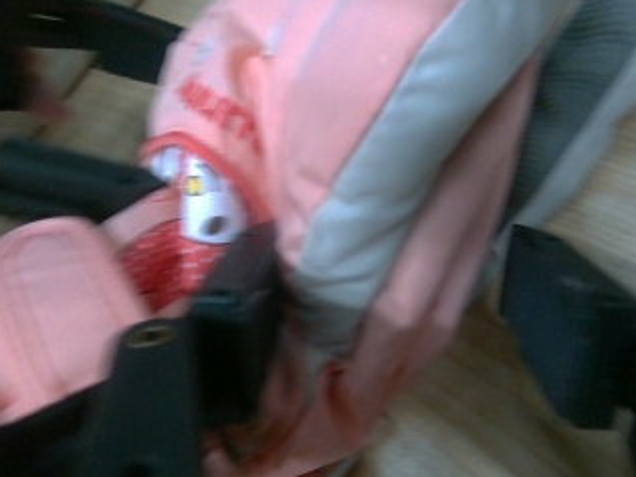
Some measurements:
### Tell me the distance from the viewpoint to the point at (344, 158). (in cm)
6.8

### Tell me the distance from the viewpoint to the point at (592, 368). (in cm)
6.5

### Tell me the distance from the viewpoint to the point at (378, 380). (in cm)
8.1

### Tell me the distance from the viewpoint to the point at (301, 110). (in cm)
7.4

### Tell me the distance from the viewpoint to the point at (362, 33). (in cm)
6.4

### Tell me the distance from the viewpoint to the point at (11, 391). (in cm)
7.5

